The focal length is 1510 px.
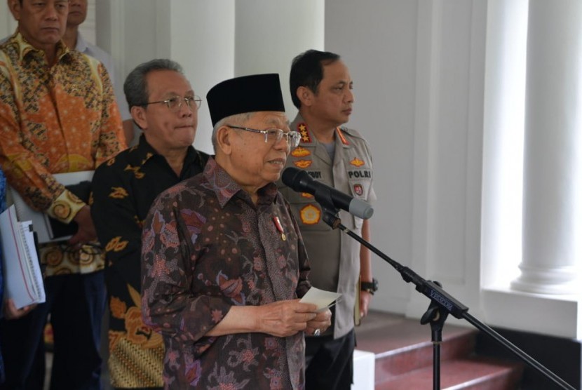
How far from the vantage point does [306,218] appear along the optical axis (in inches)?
217

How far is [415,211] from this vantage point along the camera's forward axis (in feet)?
36.1

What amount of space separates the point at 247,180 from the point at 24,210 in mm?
1720

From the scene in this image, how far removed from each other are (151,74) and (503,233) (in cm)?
599

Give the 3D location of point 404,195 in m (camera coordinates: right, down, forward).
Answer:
(0.83, 0.00, 11.14)

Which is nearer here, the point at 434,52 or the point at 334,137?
the point at 334,137

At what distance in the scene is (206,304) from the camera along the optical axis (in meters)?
3.63

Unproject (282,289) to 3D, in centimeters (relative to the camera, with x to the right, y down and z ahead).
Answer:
(-2, 24, 386)

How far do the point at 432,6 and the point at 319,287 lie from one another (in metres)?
5.60

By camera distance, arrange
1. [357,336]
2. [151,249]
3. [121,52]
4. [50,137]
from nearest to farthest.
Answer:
1. [151,249]
2. [50,137]
3. [121,52]
4. [357,336]

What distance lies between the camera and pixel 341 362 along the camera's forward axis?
5.61 meters

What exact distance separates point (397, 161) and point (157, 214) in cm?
756

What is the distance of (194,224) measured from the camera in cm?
374

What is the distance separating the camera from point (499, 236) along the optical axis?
10.6m

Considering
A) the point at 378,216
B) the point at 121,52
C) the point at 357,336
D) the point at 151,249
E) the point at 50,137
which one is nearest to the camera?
the point at 151,249

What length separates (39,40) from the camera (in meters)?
5.55

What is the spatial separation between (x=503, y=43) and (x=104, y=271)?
587cm

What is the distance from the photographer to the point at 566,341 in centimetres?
944

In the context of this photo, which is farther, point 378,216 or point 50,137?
point 378,216

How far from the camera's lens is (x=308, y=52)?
5.78m

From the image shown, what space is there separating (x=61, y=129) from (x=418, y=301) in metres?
5.57

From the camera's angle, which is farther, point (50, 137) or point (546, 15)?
point (546, 15)

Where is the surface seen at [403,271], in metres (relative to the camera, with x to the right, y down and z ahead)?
(0.30, 0.20, 4.04)
